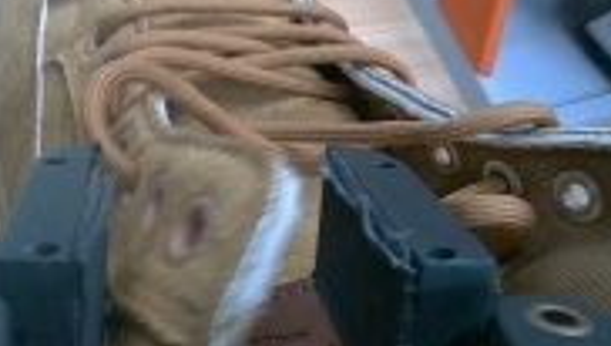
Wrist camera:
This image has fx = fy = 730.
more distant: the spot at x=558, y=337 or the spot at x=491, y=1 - the spot at x=491, y=1
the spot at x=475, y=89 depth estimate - 320 mm
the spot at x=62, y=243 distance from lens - 79 mm
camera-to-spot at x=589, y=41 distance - 363 mm
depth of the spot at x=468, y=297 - 84 mm
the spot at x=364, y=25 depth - 320 mm
